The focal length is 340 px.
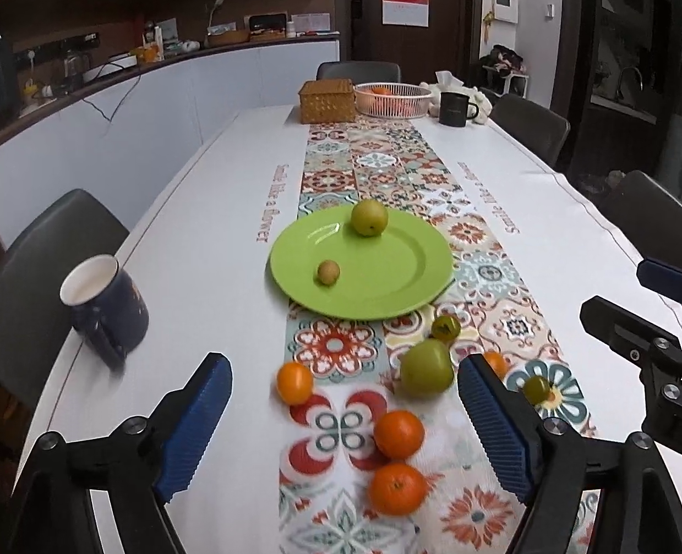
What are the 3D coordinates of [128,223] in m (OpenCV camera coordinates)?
(-0.856, -0.211, 1.160)

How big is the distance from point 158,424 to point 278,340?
0.861 ft

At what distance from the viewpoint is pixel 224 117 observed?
71.96 inches

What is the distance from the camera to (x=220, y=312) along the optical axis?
36.5cm

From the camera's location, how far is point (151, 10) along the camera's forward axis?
4.815ft

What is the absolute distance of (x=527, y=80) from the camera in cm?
169.9

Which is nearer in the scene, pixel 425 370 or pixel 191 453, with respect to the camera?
pixel 191 453

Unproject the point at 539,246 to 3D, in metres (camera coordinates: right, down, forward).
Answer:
(0.297, -0.045, 0.446)

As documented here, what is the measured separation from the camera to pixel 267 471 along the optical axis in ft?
0.765

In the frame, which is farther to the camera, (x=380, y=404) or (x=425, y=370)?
(x=380, y=404)

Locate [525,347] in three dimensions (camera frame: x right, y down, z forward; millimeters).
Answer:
(192, 75, 312)

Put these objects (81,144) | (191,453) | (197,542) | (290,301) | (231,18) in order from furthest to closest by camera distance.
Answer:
(231,18) > (81,144) > (290,301) > (197,542) > (191,453)

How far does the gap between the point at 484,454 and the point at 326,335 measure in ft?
0.627

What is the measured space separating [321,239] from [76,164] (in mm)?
969

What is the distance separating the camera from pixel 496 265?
0.413m

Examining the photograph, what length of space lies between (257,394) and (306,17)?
219.3cm

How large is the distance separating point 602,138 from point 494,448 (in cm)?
244.8

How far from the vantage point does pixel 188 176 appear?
26.11 inches

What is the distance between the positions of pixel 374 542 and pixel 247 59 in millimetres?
2104

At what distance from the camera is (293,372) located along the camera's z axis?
0.272m

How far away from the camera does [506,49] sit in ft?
5.550

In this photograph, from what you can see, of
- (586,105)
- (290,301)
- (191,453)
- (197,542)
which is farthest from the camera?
(586,105)

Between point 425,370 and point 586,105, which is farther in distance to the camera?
point 586,105
